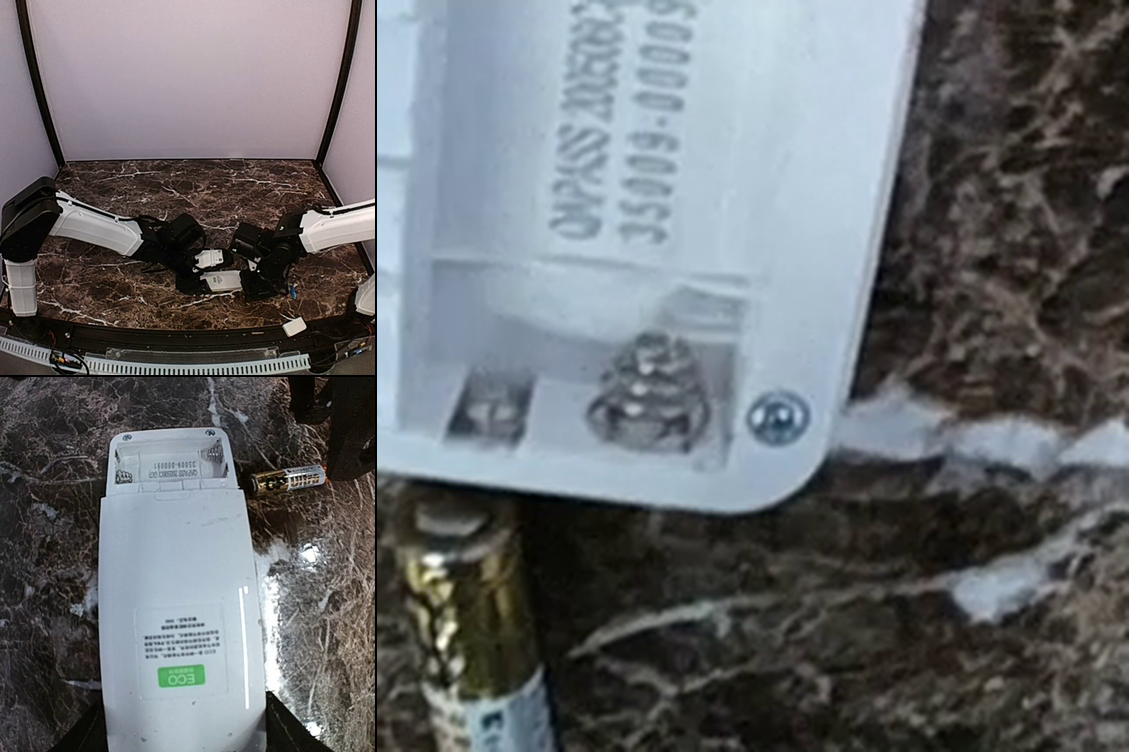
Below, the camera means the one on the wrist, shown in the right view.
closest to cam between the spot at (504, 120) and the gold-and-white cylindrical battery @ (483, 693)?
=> The spot at (504, 120).
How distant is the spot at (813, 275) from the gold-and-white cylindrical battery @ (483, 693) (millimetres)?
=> Approx. 46 mm.
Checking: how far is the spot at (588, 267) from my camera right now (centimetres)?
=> Approx. 7.8 cm.
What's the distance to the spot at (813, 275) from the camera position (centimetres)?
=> Approx. 7.3 cm.
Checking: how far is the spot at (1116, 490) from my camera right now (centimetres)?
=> Approx. 9.6 cm.
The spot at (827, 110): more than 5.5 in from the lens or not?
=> No.
